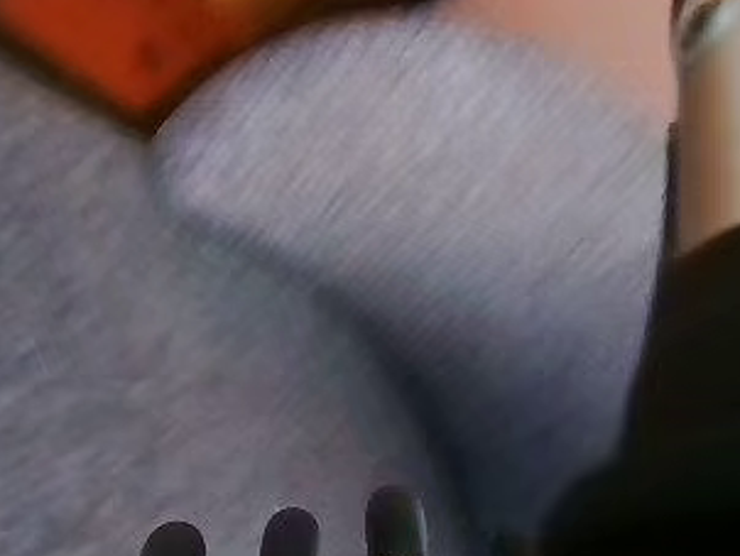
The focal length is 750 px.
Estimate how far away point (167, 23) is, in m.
1.094
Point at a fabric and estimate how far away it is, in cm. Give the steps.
Pixel: (410, 157)
Opposite edges: (358, 318), (600, 89)
Size in pixels = sqrt((600 - 358)^2 + (318 - 89)^2) = 333 px
Physical size ≈ 29.2 cm
Distance from the camera = focal length * physical size / size in pixels = 750 * 29.2 / 333 = 65.8 cm
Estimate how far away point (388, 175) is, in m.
0.609
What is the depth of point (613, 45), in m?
0.957
